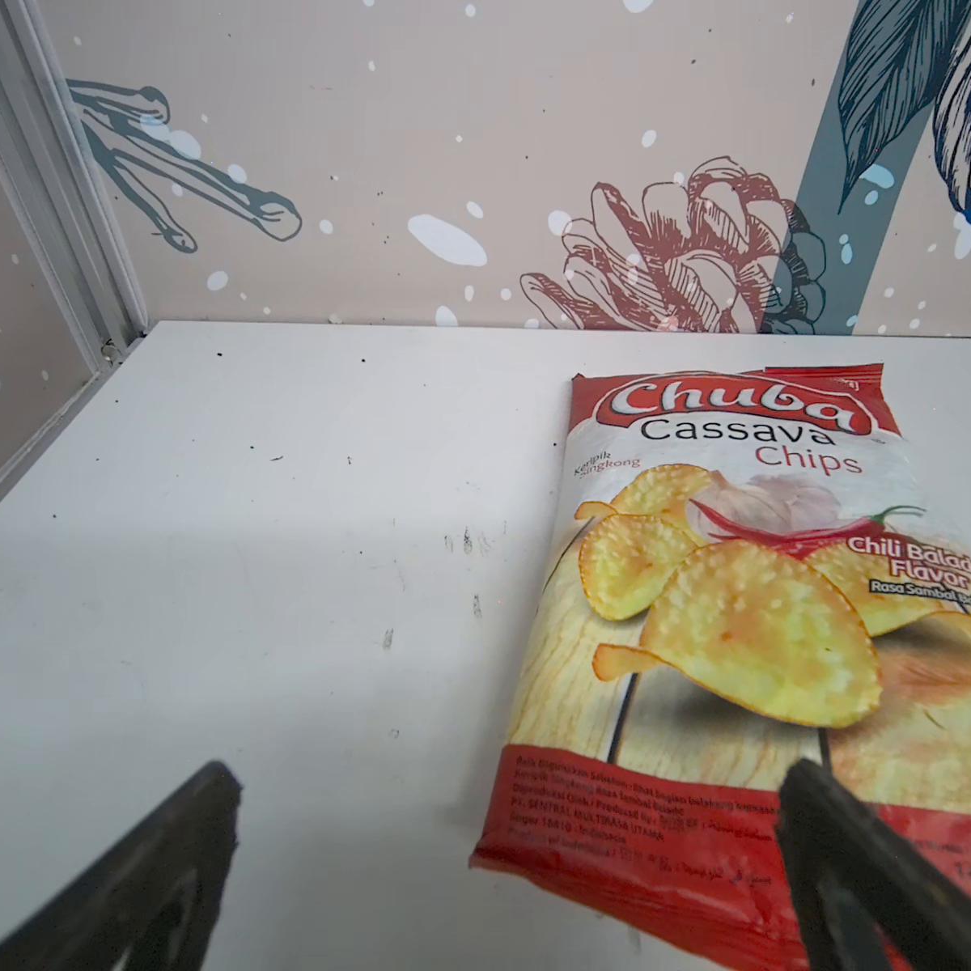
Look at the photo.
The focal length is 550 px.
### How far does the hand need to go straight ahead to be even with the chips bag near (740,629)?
82 mm

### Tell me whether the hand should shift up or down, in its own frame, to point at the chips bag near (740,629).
Down

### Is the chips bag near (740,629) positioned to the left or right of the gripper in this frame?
Right

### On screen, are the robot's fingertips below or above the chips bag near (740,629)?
Below

